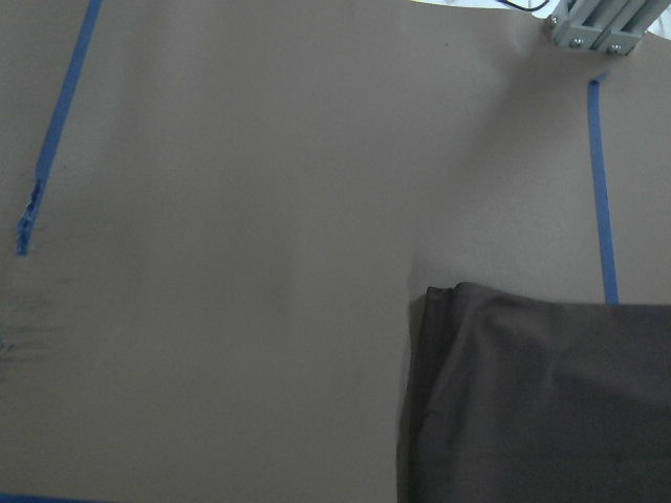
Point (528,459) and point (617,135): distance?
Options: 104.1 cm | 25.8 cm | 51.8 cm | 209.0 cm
25.8 cm
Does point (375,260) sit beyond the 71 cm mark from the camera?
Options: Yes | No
No
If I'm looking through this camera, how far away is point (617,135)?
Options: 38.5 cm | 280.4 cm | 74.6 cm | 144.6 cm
38.5 cm
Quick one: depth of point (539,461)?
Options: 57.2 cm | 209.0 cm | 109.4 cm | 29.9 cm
29.9 cm
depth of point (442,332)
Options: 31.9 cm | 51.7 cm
31.9 cm
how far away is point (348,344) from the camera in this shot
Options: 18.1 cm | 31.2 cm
31.2 cm
